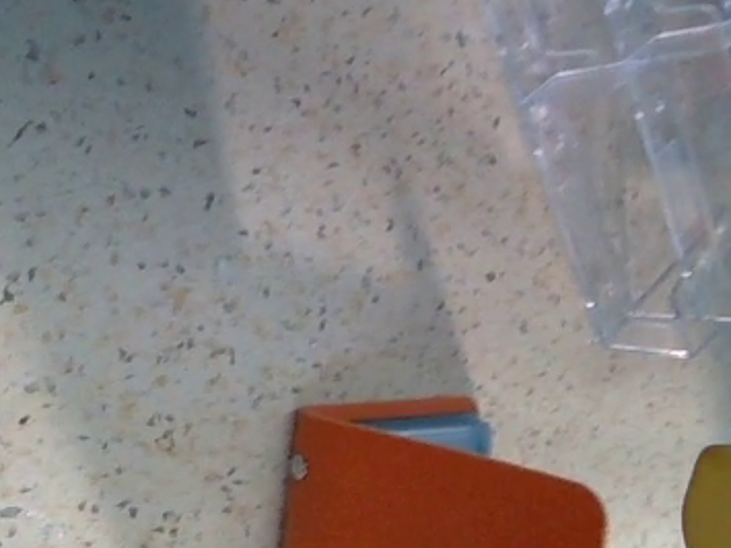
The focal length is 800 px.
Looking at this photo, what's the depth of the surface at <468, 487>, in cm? around 19.2 cm
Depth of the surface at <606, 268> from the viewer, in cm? around 30.0 cm
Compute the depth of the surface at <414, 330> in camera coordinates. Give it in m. around 0.243 m
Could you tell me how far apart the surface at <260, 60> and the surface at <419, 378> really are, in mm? around 106 mm
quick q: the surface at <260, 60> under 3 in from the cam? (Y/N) N
